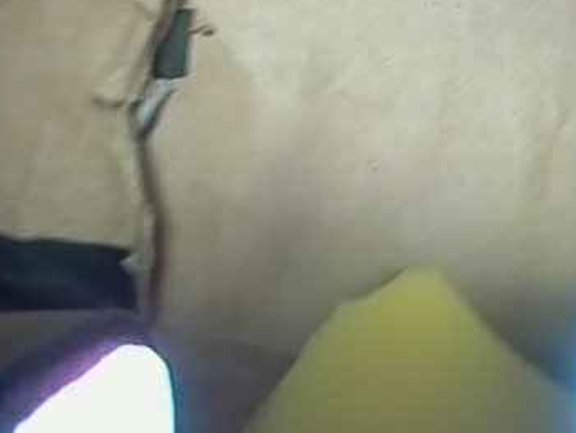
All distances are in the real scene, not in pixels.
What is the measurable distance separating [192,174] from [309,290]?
3.3 cm

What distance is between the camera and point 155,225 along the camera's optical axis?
0.112 meters

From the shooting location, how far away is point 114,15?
4.13 inches

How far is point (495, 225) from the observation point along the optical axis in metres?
0.107

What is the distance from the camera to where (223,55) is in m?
0.107

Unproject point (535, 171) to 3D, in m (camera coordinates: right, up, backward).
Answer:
(0.050, 0.009, -0.105)

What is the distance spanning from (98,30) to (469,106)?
75 mm

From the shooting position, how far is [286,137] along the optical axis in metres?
0.108

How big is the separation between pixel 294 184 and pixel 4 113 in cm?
5.9

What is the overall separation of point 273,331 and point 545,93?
0.073 m

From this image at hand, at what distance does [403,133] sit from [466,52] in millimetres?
21

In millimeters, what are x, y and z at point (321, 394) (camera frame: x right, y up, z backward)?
(7, -36, -113)

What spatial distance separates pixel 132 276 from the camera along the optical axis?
11.1 centimetres

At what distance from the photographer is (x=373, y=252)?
0.361 feet

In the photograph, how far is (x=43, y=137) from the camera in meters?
0.110

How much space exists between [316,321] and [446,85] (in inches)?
2.14

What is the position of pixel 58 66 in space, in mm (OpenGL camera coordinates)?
(-45, 29, -108)

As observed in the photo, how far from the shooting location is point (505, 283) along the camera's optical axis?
10.8 cm
